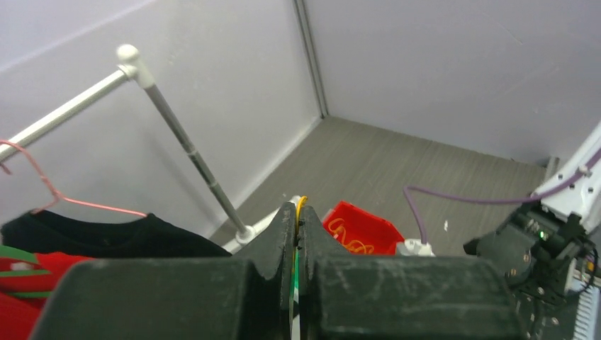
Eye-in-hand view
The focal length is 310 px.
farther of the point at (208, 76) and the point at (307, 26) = The point at (307, 26).
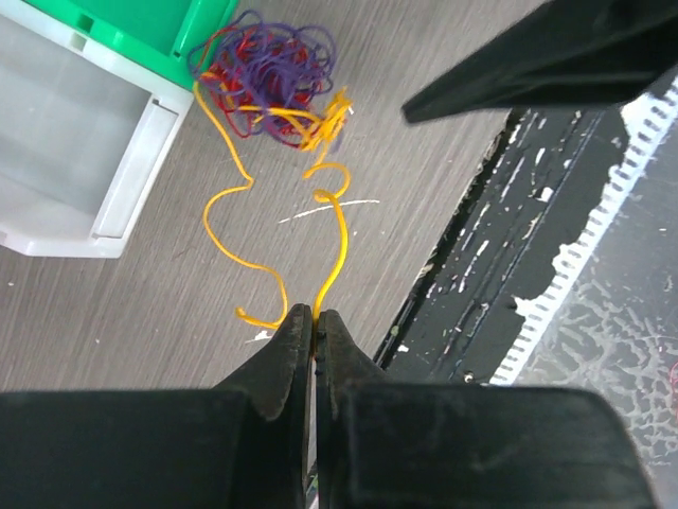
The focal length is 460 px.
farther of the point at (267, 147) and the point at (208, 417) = The point at (267, 147).
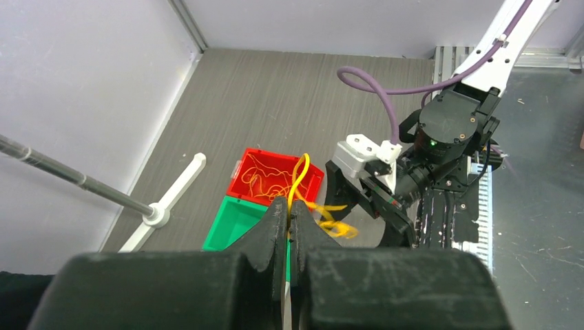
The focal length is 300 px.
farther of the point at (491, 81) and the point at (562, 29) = The point at (562, 29).
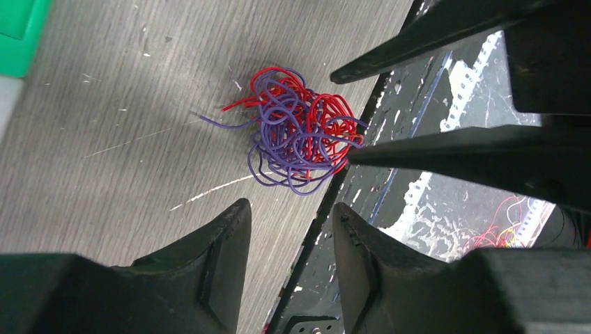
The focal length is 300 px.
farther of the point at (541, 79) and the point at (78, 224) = The point at (78, 224).
